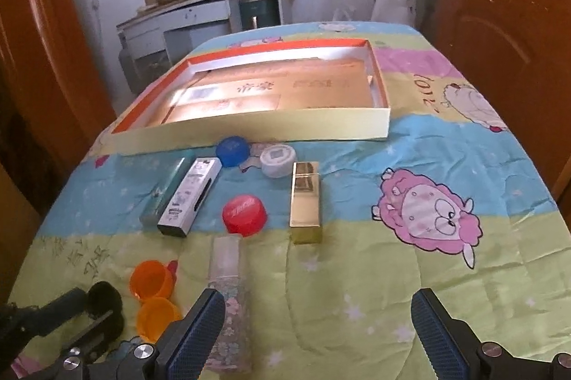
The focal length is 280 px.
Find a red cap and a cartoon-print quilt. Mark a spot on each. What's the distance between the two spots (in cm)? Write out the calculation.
Red cap: at (245, 215), depth ~ 18.3 cm
Cartoon-print quilt: at (443, 205), depth ~ 19.3 cm
Offset in the image plane ~ 14.0 cm
Depth offset = 19.3 - 18.3 = 1.0 cm
Total distance = sqrt(offset in the image plane**2 + depth offset**2) = sqrt(14.0**2 + 1.0**2) = 14.0 cm
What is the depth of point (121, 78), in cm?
201.0
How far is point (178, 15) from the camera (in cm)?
128.9
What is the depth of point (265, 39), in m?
0.52
